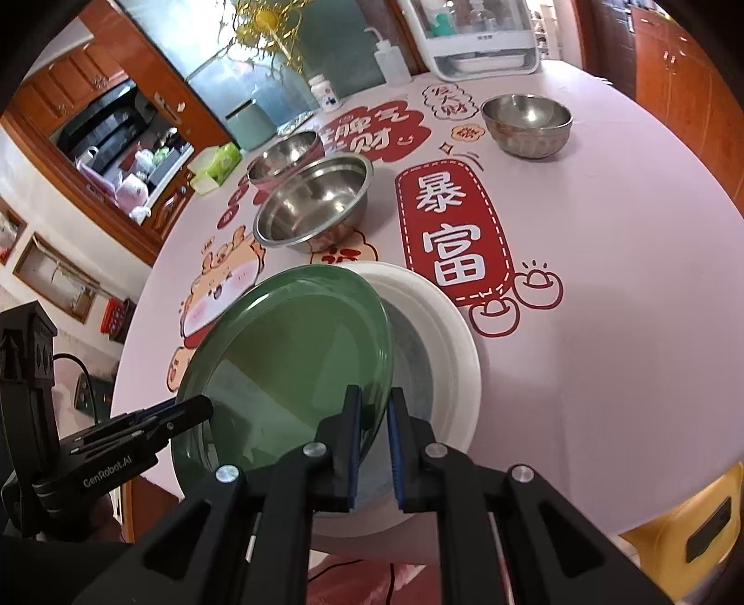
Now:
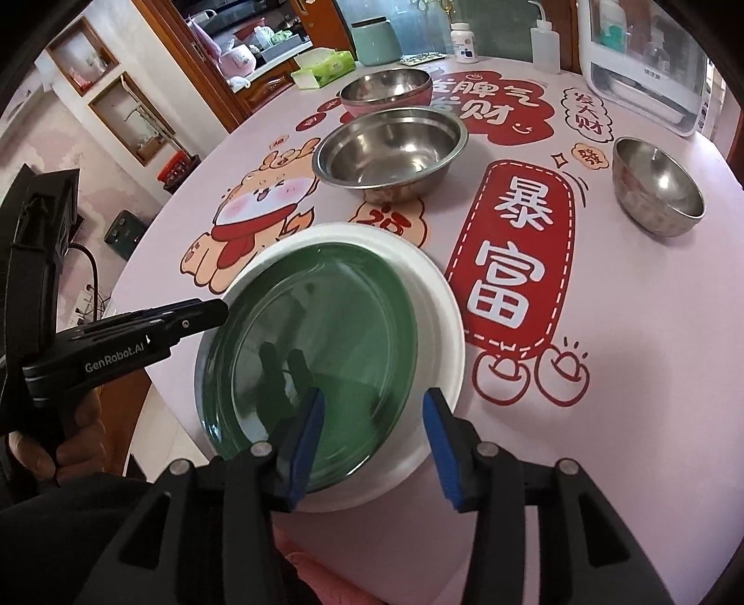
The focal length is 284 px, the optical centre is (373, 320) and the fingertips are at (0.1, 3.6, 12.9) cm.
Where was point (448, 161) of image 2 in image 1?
[364, 190]
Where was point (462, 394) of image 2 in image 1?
[476, 343]
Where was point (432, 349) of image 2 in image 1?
[432, 322]
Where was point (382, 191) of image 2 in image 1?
[323, 237]
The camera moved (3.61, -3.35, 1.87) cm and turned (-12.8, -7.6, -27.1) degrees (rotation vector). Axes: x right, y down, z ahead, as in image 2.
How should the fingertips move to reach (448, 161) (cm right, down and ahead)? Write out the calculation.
In image 1: (364, 190)
Lens distortion: too large to triangulate
Depth ≈ 19.3 cm
Right of the camera ≈ 5.9 cm
Down from the camera ≈ -12.6 cm
Offset = (right, down, depth) - fingertips = (5.9, -12.6, 19.3) - (0.1, 3.6, 12.9) = (5.8, -16.2, 6.4) cm
Between the fingers? no
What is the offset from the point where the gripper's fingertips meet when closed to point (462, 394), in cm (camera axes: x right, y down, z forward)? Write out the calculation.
In image 1: (476, 343)
Lens distortion: small
With the camera's turn undone = (476, 343) rotated by (12.8, 7.6, 27.1) degrees = (510, 337)
Shift in y = 337 - 394 = -57 px
Pixels from centre = 337 - 320 = 17 px
Depth = (focal length · move down - pixels from centre · move ahead) / shift = (284 · (-3.35) - 17 · 1.87) / (-57) = (-951.4 - 31.79) / (-57) = -983.19 / (-57) = 17.2 cm
Right of the camera ≈ 5.8 cm
Down from the camera ≈ 4.7 cm
Offset = (right, down, depth) - fingertips = (5.8, 4.7, 17.2) - (0.1, 3.6, 12.9) = (5.7, 1.1, 4.3) cm
Between the fingers? no
